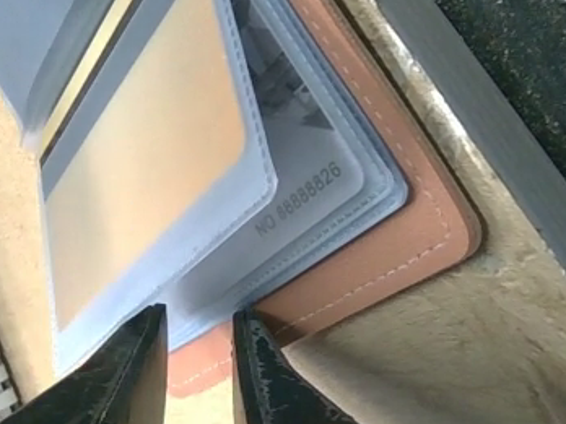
Camera distance of the surface at (469, 389), in metres?
0.122 m.
What's the z-distance of the surface at (272, 96) from the camera, in metres?
0.116 m.
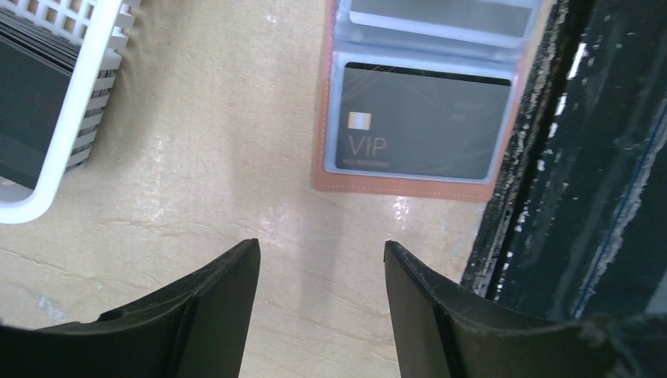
Camera distance of the surface at (459, 114), in metres?
0.172 m.
What's the z-distance of the surface at (612, 255) from the camera, in metres?
0.214 m.
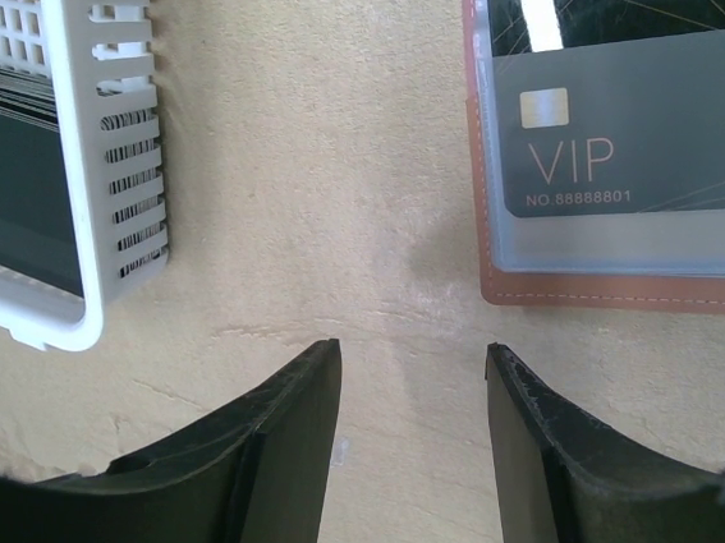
Camera distance of the surface at (335, 299), in metres?
0.187 m.
What's the z-distance of the surface at (47, 351) from the camera, in metres?
0.270 m.
